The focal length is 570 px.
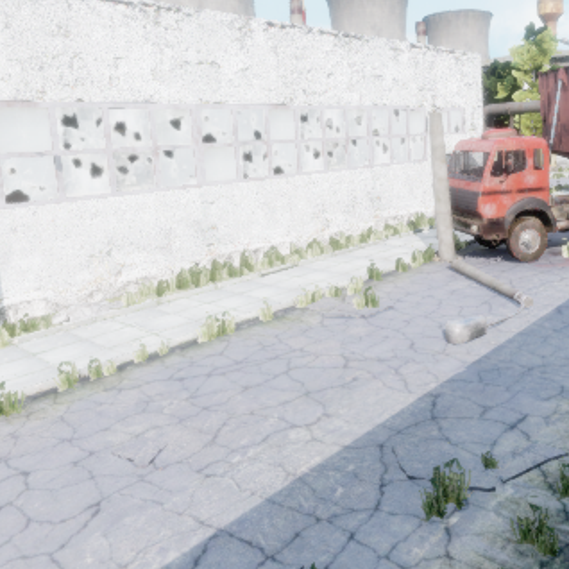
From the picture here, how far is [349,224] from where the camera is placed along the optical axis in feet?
73.8

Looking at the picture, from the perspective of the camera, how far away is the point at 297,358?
434 inches

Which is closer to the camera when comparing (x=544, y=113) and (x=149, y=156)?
(x=544, y=113)

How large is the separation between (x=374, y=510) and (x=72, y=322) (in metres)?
9.77

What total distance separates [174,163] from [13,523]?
817 inches

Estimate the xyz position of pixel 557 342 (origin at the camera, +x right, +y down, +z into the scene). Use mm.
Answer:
(5153, 1096, 10268)

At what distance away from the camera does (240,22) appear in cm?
1787

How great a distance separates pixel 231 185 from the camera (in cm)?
1863

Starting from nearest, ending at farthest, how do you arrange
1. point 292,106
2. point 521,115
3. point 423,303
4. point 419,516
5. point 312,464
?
point 419,516, point 312,464, point 423,303, point 292,106, point 521,115

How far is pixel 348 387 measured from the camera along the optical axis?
9.58 m

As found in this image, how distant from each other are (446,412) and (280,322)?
549 centimetres

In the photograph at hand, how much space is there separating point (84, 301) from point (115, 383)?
19.7 ft

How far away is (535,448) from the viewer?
23.1 feet

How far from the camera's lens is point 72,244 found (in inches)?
624

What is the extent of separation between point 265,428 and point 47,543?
2.82 meters

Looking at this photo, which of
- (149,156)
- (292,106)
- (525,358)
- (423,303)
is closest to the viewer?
(525,358)

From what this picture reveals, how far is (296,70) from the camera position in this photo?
64.3ft

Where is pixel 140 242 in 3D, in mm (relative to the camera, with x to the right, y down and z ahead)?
(-3848, -1305, 17015)

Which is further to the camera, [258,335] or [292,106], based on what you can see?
[292,106]

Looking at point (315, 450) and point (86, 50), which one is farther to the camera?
point (86, 50)

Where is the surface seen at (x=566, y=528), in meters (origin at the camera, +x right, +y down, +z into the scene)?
(2.88, 2.46, 5.75)

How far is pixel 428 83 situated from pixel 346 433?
20755 millimetres

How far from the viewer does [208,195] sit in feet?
59.6
